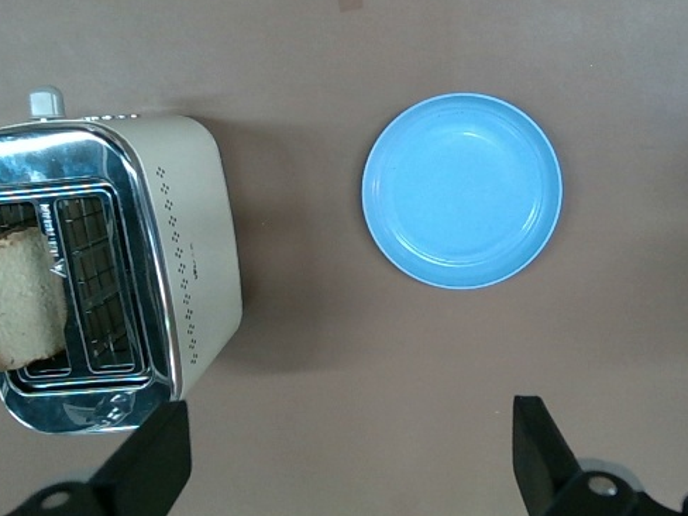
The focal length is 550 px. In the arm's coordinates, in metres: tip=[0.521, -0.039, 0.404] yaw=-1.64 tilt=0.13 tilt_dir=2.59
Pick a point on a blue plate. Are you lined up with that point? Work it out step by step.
Blue plate: pixel (461, 175)
Spot straight below the gripper: (402, 183)
Offset right in the picture ~ 0.060 m
Offset up in the picture ~ 0.007 m
Picture right, in the arm's axes = (cos(yaw), sin(yaw)) = (cos(-1.64), sin(-1.64)) = (-0.069, -0.998)
Picture up, in the arm's axes = (-sin(yaw), cos(yaw)) = (0.998, -0.069)
Move = offset right * picture right + offset up * picture up = 0.060 * (-0.069, -0.998) + 0.007 * (0.998, -0.069) = (0.003, -0.060) m
Goal = tip + move = (0.521, -0.039) + (0.003, -0.060) = (0.524, -0.099) m
Distance to move = sqrt(0.003**2 + (-0.060)**2) = 0.060 m
Lined up (within 0.02 m)? 0.060 >= 0.02, so no
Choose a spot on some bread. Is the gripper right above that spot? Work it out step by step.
Bread: pixel (7, 298)
Spot straight below the gripper: (402, 183)
Offset right in the picture ~ -0.279 m
Offset up in the picture ~ -0.047 m
Picture right, in the arm's axes = (cos(yaw), sin(yaw)) = (cos(-1.64), sin(-1.64)) = (-0.069, -0.998)
Picture up, in the arm's axes = (-sin(yaw), cos(yaw)) = (0.998, -0.069)
Move = offset right * picture right + offset up * picture up = -0.279 * (-0.069, -0.998) + (-0.047) * (0.998, -0.069) = (-0.028, 0.282) m
Goal = tip + move = (0.521, -0.039) + (-0.028, 0.282) = (0.493, 0.243) m
Distance to move = sqrt((-0.028)**2 + 0.282**2) = 0.283 m
Lined up (within 0.02 m)? 0.283 >= 0.02, so no
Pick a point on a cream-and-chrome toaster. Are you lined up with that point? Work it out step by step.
Cream-and-chrome toaster: pixel (123, 192)
Spot straight below the gripper: (402, 183)
Offset right in the picture ~ -0.197 m
Offset up in the picture ~ 0.025 m
Picture right, in the arm's axes = (cos(yaw), sin(yaw)) = (cos(-1.64), sin(-1.64)) = (-0.069, -0.998)
Picture up, in the arm's axes = (-sin(yaw), cos(yaw)) = (0.998, -0.069)
Move = offset right * picture right + offset up * picture up = -0.197 * (-0.069, -0.998) + 0.025 * (0.998, -0.069) = (0.039, 0.195) m
Goal = tip + move = (0.521, -0.039) + (0.039, 0.195) = (0.560, 0.156) m
Distance to move = sqrt(0.039**2 + 0.195**2) = 0.199 m
Lined up (within 0.02 m)? 0.199 >= 0.02, so no
